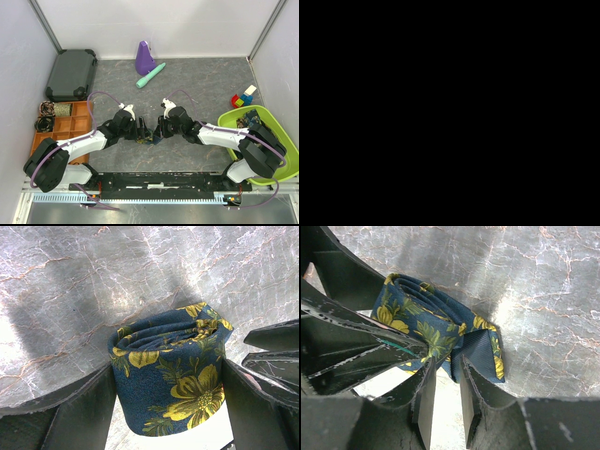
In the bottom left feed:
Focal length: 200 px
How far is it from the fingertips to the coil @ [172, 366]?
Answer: About 3.7 centimetres
